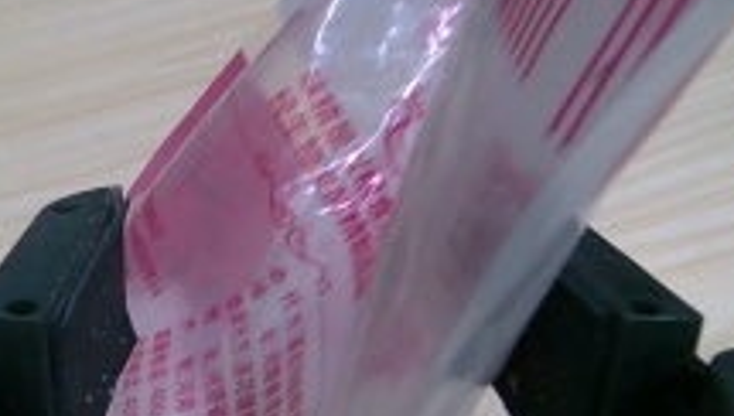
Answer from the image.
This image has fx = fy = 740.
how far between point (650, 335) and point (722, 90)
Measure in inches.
Close to 10.2 in.

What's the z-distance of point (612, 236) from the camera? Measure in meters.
Around 0.250 m.

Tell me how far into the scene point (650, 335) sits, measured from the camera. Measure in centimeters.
Somewhere near 8.0 cm.

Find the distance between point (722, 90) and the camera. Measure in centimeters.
30.9 cm, roughly.

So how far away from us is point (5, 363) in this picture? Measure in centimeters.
Estimated at 7.1 cm.

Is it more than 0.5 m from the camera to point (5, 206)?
no

